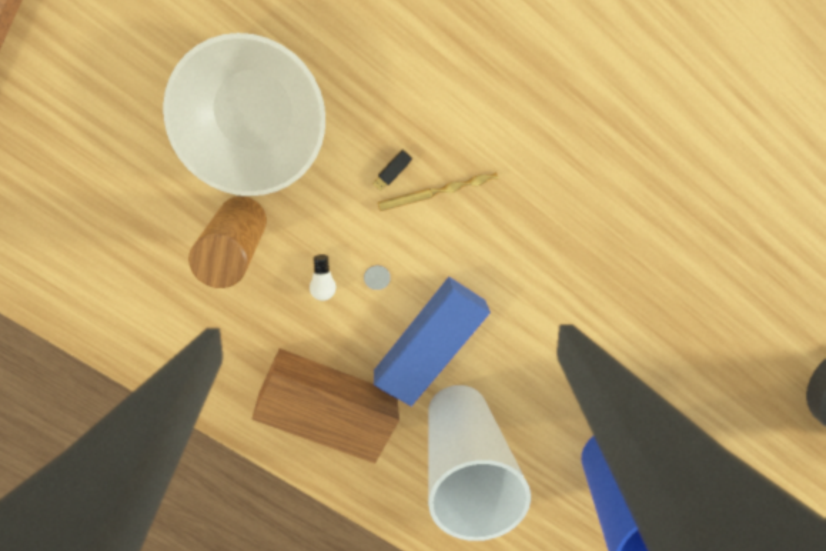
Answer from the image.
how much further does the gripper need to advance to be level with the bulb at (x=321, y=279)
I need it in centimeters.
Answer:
28.1 centimeters
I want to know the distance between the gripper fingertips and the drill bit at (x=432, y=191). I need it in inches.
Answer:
11.8 inches
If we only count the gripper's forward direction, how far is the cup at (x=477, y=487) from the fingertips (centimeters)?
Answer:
24.3 centimeters
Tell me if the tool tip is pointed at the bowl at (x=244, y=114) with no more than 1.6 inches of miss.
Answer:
No
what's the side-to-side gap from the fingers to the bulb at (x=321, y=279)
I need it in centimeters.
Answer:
Left by 4.6 centimeters
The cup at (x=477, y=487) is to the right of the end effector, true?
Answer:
Yes
